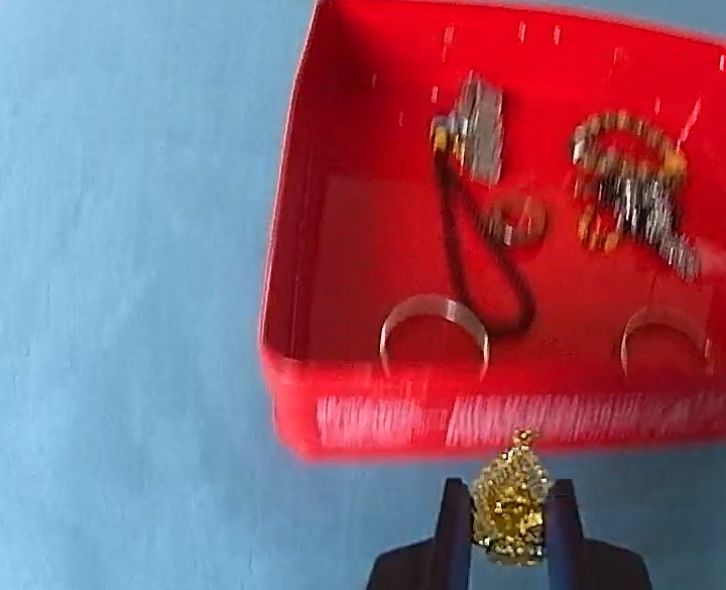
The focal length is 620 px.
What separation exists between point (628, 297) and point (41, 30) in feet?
1.552

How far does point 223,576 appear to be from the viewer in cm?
20.5

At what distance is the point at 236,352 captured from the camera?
0.848 feet

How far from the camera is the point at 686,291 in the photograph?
0.285 m

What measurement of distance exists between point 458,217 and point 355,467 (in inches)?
5.44

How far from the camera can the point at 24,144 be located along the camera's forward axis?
341 millimetres

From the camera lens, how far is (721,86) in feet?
1.061

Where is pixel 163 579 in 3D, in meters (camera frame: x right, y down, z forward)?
(-0.078, 0.100, 0.203)

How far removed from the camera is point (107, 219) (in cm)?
30.2

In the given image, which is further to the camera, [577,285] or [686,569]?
[577,285]

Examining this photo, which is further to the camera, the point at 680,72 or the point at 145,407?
the point at 680,72

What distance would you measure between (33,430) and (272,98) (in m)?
0.225

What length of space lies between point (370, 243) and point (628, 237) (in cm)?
13.4

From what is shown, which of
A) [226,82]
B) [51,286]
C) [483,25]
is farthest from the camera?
[226,82]

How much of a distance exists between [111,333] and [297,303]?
0.295ft

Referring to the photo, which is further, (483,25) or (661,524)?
(483,25)

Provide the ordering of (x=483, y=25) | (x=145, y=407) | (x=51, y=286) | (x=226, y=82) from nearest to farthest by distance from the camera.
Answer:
(x=145, y=407), (x=51, y=286), (x=483, y=25), (x=226, y=82)

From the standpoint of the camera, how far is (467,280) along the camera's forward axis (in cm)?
28.4

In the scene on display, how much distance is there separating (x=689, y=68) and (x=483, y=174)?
0.155m

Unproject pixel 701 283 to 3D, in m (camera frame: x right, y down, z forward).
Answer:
(0.173, -0.008, 0.287)

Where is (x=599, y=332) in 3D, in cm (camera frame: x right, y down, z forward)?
(10.8, 1.6, 27.0)

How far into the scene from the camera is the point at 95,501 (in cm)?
21.9

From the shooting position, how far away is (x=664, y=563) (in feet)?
0.669
